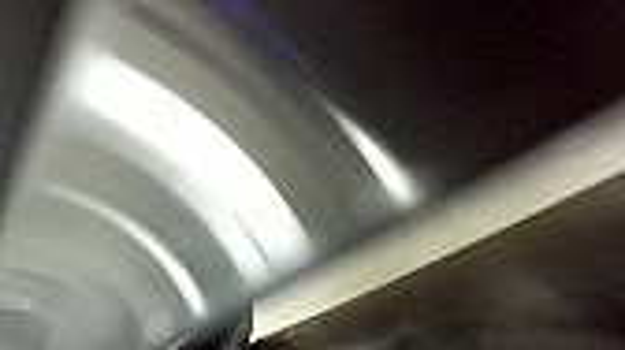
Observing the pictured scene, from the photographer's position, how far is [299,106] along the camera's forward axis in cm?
11.0

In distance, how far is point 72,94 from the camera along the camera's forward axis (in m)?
0.114

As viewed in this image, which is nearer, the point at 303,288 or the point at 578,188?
the point at 578,188

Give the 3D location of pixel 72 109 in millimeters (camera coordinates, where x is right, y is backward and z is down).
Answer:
(-84, -118, -23)

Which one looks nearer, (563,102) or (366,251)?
(563,102)

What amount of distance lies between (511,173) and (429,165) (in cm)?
3.1

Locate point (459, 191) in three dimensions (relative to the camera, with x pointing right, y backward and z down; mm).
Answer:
(54, -124, 6)

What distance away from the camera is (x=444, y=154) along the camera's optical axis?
11.2 centimetres

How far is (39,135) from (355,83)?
0.385 ft

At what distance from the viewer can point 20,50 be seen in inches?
3.90

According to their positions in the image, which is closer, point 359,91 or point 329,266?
point 359,91

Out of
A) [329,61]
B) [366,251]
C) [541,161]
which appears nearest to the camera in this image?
[329,61]

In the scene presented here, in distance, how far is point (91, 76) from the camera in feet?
0.360

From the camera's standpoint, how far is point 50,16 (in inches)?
3.69

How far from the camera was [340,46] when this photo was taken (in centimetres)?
9.2

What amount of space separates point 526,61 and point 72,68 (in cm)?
13.3

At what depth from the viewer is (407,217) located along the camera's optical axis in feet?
0.444

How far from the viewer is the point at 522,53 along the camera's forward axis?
0.283 ft

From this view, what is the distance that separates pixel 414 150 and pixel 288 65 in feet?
0.160

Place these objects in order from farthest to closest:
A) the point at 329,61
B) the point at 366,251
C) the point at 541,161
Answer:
the point at 366,251 > the point at 541,161 > the point at 329,61

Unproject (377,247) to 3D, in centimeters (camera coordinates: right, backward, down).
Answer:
(3.2, -16.3, 3.5)

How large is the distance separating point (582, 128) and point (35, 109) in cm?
17.9

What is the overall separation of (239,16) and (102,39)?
0.146 ft
